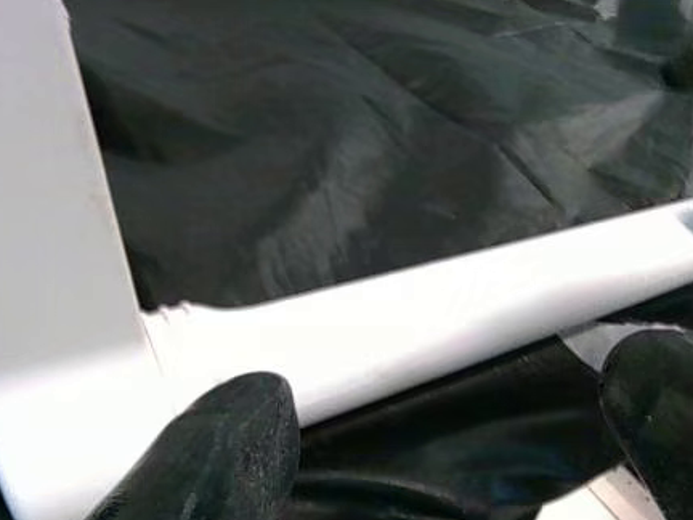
From the camera's viewpoint, the closer of point x=493, y=414 and point x=48, y=185 is point x=48, y=185.
Of point x=690, y=270 and point x=530, y=459, the one with the larger depth is point x=690, y=270.
The estimated depth of the leg at x=517, y=291 from the camera is 10 inches.
By my estimate, point x=557, y=358 is 11 inches from the camera.
